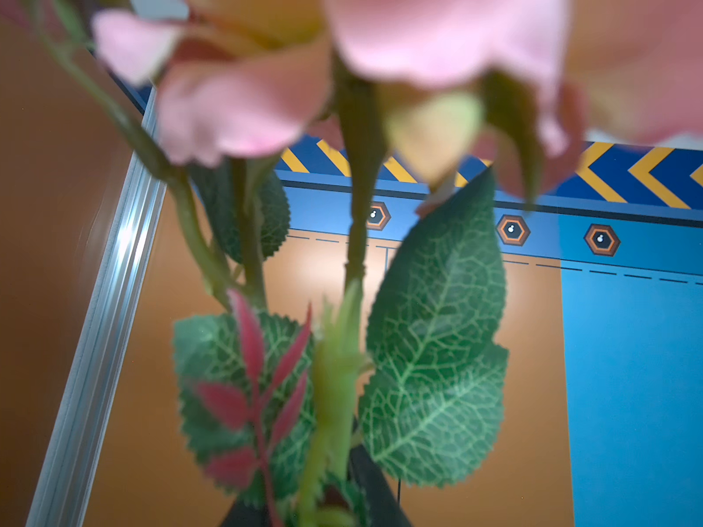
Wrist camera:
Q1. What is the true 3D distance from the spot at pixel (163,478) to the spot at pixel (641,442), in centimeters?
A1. Approximately 59.8 cm.

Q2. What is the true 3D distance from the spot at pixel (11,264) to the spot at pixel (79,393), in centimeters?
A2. Approximately 17.8 cm.

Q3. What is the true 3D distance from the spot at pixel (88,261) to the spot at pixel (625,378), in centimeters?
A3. Approximately 71.4 cm.

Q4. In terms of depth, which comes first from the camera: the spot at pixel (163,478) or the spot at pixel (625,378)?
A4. The spot at pixel (163,478).

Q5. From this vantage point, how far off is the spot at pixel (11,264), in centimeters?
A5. Approximately 26.1 cm.

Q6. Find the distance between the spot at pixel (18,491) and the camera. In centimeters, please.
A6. Approximately 28.7 cm.

